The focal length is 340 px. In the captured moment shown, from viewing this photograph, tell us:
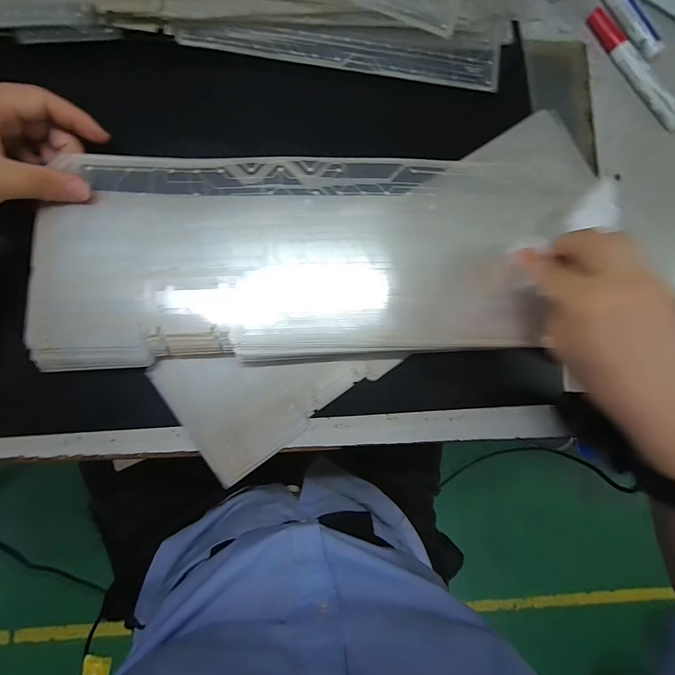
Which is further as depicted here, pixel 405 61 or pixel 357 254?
pixel 405 61

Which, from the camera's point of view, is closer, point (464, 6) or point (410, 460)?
point (464, 6)

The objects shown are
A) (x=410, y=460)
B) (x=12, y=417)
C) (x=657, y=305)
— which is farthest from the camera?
(x=410, y=460)

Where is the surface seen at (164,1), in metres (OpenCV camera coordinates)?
(-0.135, -0.263, 0.249)

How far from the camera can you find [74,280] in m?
0.23

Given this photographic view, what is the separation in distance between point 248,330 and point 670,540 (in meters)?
0.36

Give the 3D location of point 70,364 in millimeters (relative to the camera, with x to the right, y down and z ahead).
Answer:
(-191, 18, 236)

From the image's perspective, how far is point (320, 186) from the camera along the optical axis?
0.26 meters

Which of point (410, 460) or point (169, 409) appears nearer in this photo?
point (169, 409)

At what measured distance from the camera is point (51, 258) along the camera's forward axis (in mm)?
237

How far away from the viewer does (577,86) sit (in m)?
0.34

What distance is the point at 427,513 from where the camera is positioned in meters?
0.55

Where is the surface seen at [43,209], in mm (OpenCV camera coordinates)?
(-215, -94, 235)

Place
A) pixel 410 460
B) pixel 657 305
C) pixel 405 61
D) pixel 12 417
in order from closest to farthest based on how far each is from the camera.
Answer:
pixel 657 305
pixel 12 417
pixel 405 61
pixel 410 460

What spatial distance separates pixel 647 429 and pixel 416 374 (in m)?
0.15

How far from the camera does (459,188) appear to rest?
280 millimetres

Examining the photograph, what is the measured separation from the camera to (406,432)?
0.951 ft

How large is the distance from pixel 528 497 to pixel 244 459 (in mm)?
1247

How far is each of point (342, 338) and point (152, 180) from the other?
0.618 feet

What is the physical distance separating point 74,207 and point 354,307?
21.9 centimetres

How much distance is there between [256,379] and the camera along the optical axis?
10.64 inches

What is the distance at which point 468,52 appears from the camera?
0.30 m

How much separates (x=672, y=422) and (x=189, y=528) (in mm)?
469
